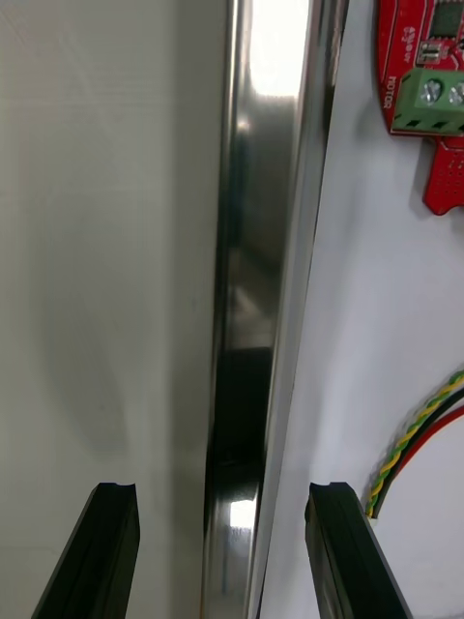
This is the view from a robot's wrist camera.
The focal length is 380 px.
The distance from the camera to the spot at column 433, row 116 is 73mm.
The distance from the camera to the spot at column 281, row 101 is 54mm.
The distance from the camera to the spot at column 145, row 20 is 75mm.
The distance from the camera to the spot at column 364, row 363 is 104mm.
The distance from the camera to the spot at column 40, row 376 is 101mm.
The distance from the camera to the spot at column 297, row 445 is 113mm.
